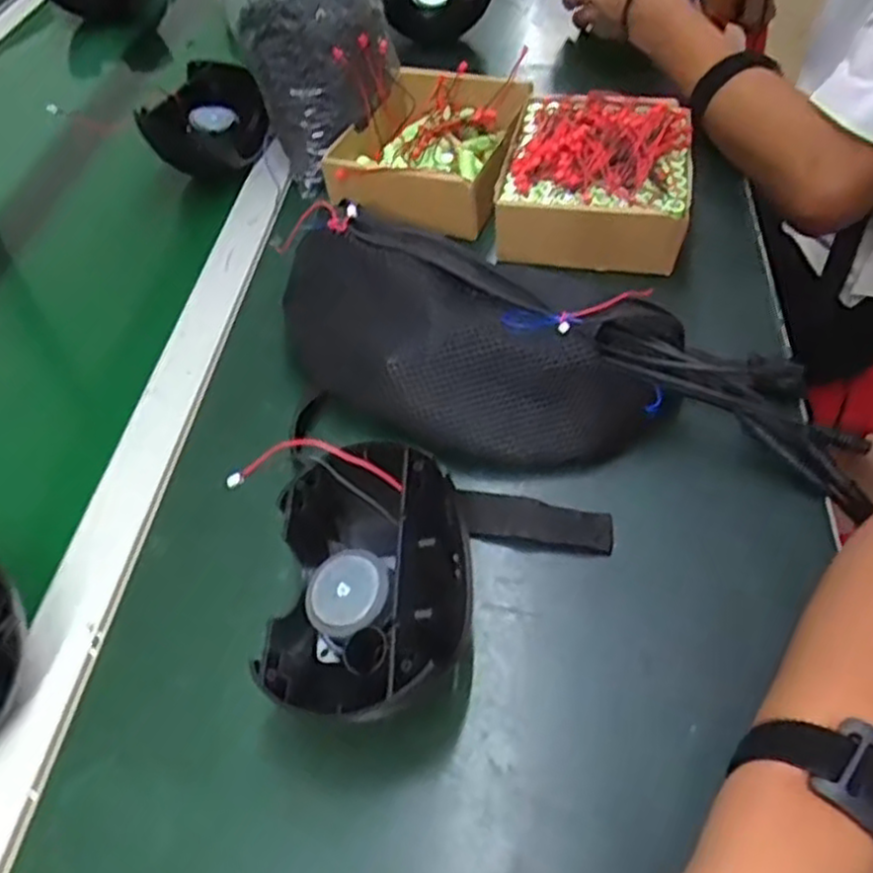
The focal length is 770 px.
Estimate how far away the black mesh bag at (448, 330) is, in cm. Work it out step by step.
Opposite edges: (295, 251), (647, 426)
Real span ≈ 24.8 cm
Apparent span = √((647 - 295)² + (426 - 251)²) = 393 px
Distance from the camera = focal length × real span / apparent span = 770 × 24.8 / 393 = 48.6 cm
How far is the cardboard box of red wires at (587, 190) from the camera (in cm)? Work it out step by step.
Opposite edges: (498, 183), (692, 183)
Real span ≈ 14.6 cm
Apparent span = 692 - 498 = 194 px
Distance from the camera = focal length × real span / apparent span = 770 × 14.6 / 194 = 57.9 cm
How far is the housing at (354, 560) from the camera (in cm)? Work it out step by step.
Opposite edges: (363, 442), (361, 721)
Real span ≈ 13.9 cm
Apparent span = √((363 - 361)² + (721 - 442)²) = 279 px
Distance from the camera = focal length × real span / apparent span = 770 × 13.9 / 279 = 38.4 cm
